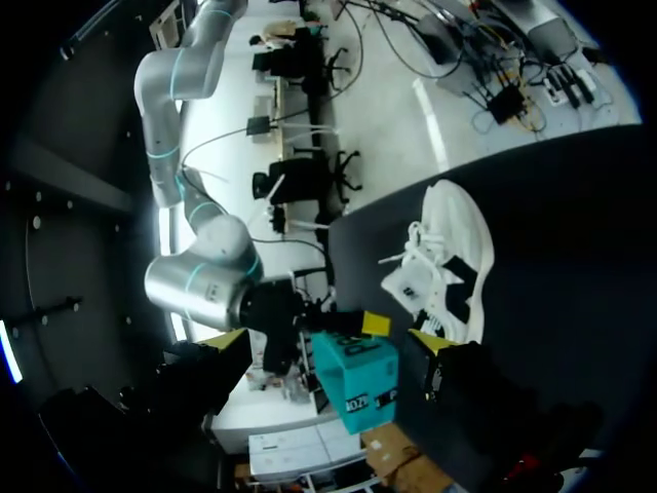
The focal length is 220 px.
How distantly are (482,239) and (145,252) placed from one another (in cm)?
345.1

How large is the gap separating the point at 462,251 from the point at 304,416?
3.71m

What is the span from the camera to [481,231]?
9.12 inches

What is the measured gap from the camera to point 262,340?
9.166 feet

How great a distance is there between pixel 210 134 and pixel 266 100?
44.95 inches

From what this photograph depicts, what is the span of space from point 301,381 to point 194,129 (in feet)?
14.57

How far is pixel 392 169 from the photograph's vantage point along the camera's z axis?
1.64 m

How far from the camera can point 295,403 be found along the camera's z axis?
3043 millimetres

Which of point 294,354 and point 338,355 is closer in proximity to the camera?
point 294,354

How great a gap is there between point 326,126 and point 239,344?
3.13 meters

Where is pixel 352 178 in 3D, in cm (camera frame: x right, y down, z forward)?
(25.3, -85.0, 236.3)

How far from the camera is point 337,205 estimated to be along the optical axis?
284.5cm

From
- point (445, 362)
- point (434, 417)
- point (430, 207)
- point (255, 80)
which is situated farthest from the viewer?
point (255, 80)

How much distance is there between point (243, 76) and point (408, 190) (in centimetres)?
438.7

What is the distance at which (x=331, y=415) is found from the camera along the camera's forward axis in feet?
9.21

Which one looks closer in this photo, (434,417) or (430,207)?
(430,207)

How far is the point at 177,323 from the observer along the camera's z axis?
2365 millimetres

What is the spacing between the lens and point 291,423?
8.508ft

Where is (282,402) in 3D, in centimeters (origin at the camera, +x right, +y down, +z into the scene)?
(-83.7, 262.6, 309.7)

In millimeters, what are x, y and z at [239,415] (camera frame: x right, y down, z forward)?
(-1534, 2752, 2666)

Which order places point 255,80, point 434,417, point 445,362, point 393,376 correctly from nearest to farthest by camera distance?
point 445,362 < point 434,417 < point 393,376 < point 255,80

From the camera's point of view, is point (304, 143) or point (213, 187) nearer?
point (213, 187)

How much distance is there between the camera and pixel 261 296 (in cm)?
27.5
